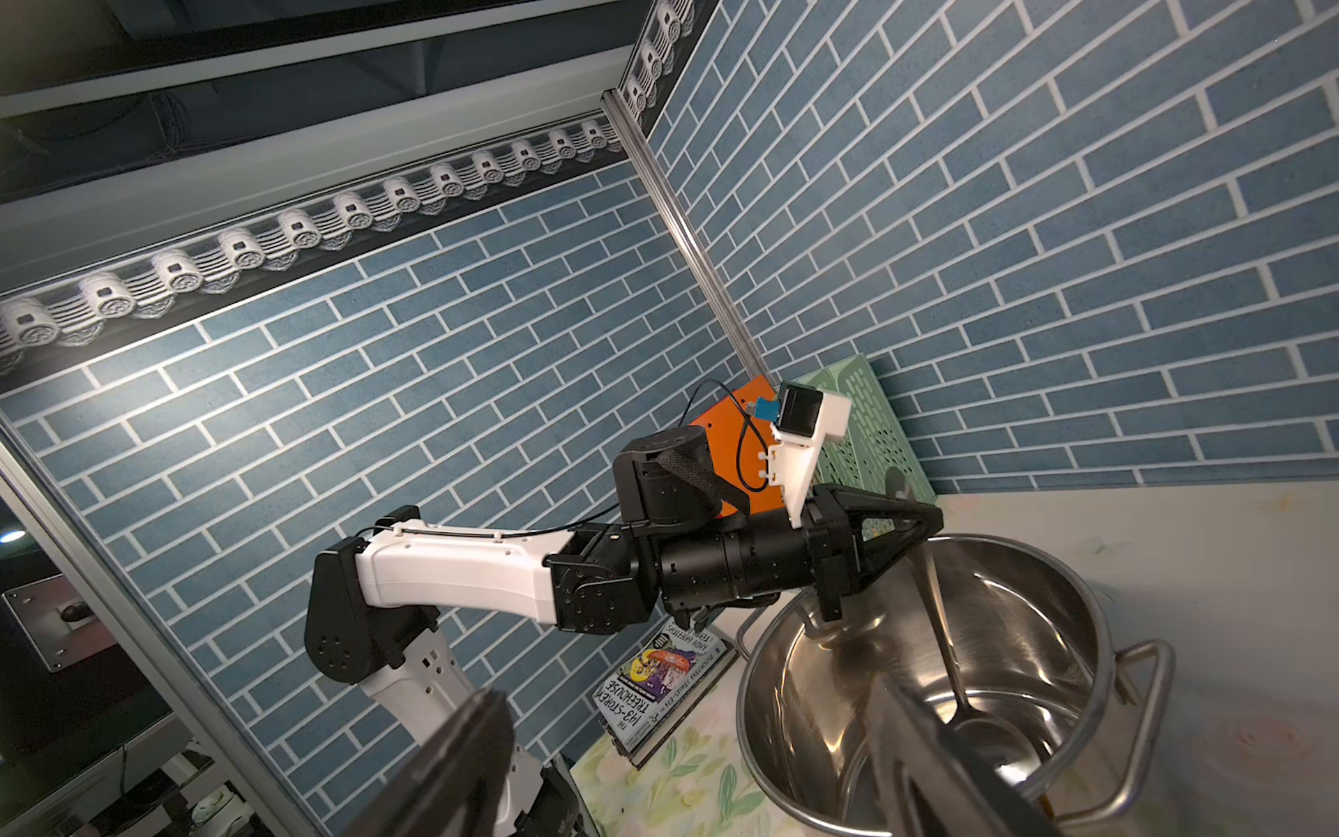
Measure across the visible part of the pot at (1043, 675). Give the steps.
Real size: about 27.5 cm
Edge pixels: (740, 691), (1171, 678)
Size in the image = sqrt((1171 - 740)^2 + (691 - 678)^2) = 431 px
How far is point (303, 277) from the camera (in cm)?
71.4
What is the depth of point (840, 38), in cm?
60.5
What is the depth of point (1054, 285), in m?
0.572
